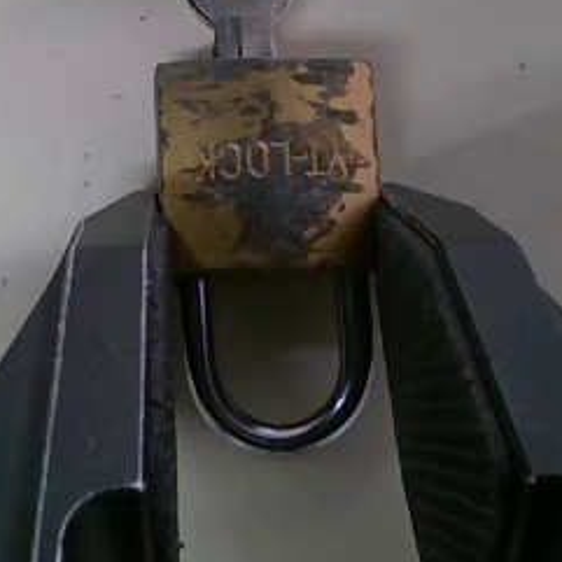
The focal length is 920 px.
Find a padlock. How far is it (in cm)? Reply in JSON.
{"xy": [267, 134], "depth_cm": 9.7}
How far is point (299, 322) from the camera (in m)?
0.096
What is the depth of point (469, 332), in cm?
7.0
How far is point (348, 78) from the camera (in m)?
0.098
